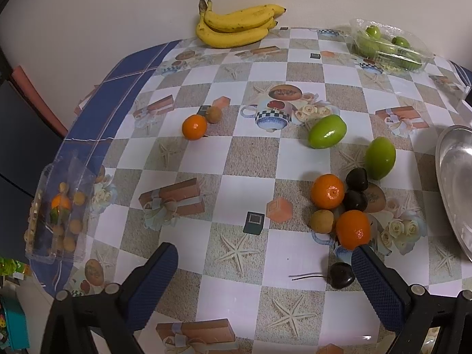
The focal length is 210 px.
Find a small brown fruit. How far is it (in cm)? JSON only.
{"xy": [322, 221], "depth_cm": 20.4}
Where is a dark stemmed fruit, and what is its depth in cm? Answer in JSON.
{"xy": [341, 276], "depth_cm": 17.9}
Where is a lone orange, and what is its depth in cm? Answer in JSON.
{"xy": [194, 127], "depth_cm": 27.1}
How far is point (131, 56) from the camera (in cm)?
50.6
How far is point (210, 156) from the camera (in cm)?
27.8
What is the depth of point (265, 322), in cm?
18.1
